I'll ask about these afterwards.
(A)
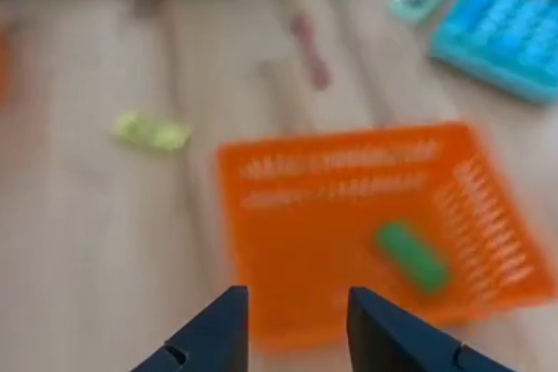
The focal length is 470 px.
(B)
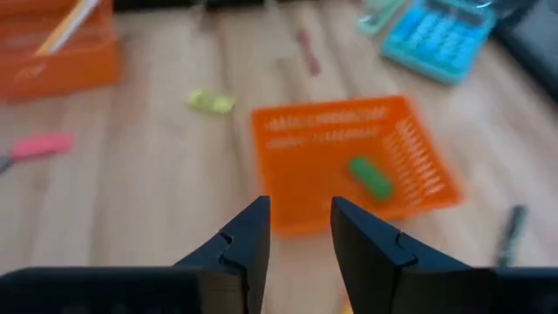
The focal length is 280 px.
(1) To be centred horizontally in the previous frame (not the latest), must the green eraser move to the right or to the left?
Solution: Left
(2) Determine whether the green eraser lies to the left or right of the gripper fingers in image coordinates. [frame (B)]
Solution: Right
